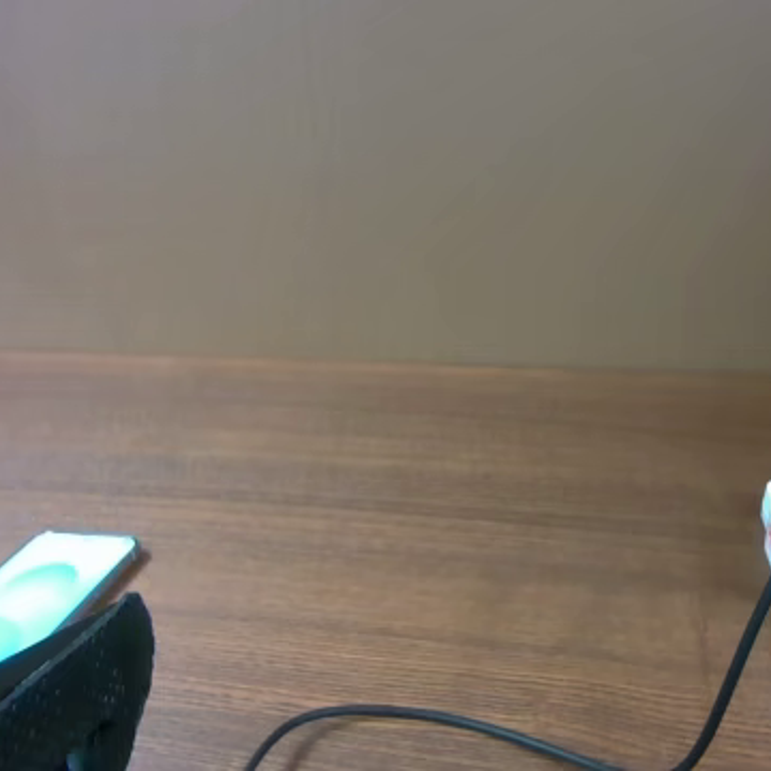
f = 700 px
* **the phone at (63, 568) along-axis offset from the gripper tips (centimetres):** 23.5
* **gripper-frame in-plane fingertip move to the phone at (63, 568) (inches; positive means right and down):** -9.4, 7.2
